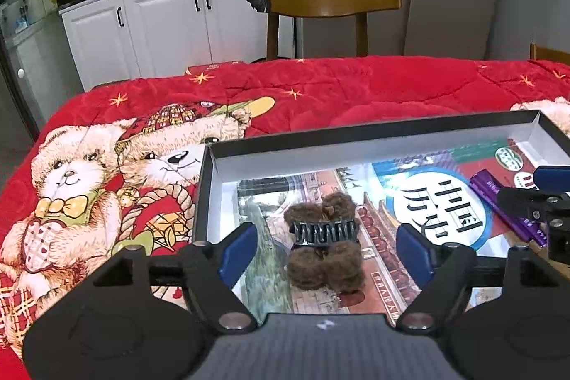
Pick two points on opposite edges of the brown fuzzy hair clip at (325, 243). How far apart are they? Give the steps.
Actual size ≈ 3.4 cm
Opposite edges: (293, 246), (356, 241)
Size in pixels = √((356 − 293)² + (246 − 241)²) = 63 px
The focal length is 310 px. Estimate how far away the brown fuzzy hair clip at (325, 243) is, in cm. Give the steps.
Distance = focal length × actual size ÷ size in pixels = 310 × 3.4 ÷ 63 = 16.7 cm
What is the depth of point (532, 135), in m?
0.278
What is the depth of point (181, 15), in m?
1.329
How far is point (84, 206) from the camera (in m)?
0.209
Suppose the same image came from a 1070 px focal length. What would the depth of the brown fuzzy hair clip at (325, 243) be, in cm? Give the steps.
Distance = focal length × actual size ÷ size in pixels = 1070 × 3.4 ÷ 63 = 57.7 cm
